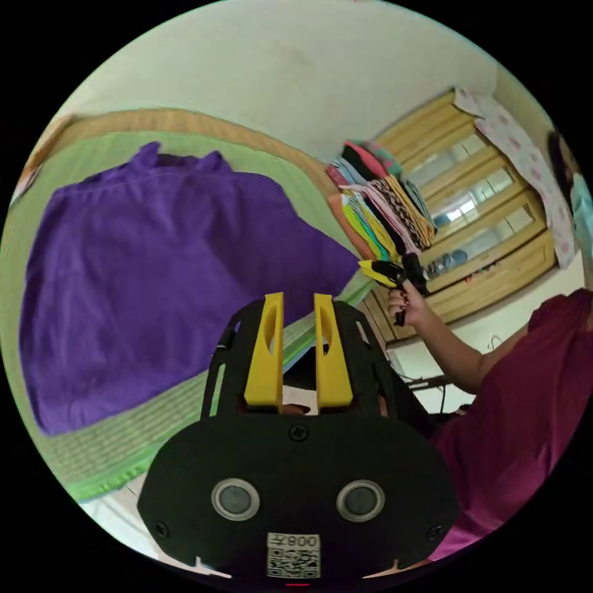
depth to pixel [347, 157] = 1.231 metres.
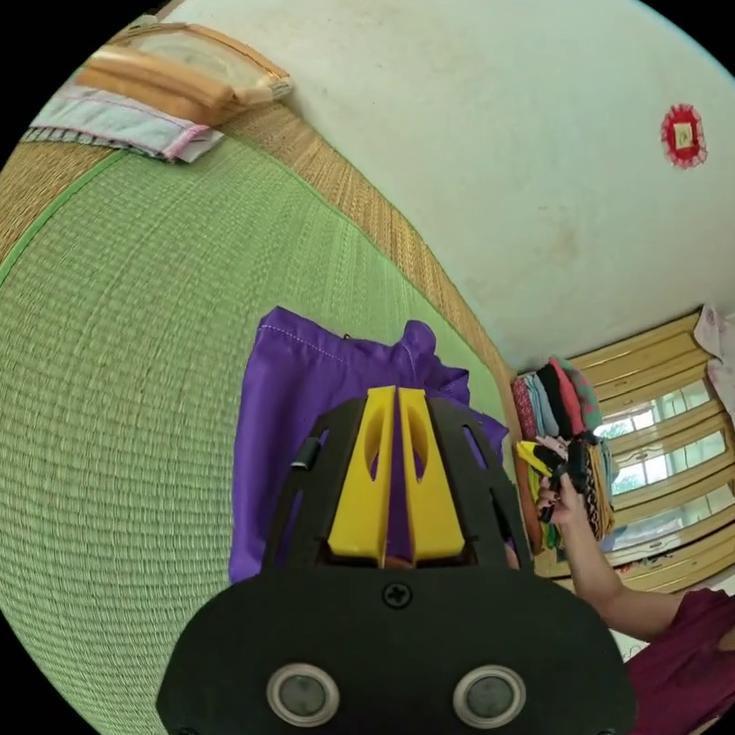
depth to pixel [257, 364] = 0.245 metres.
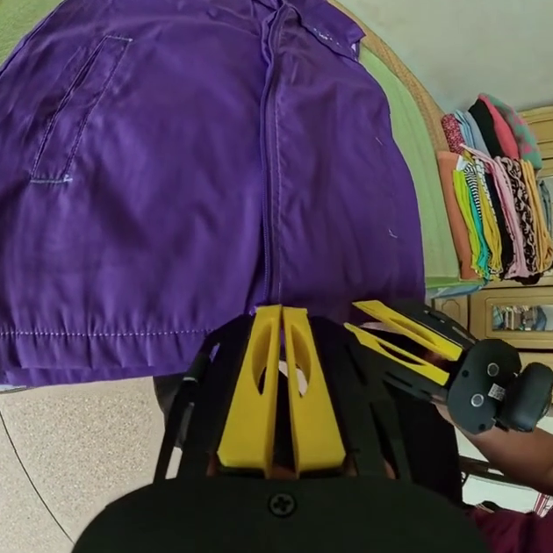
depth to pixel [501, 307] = 1.586 metres.
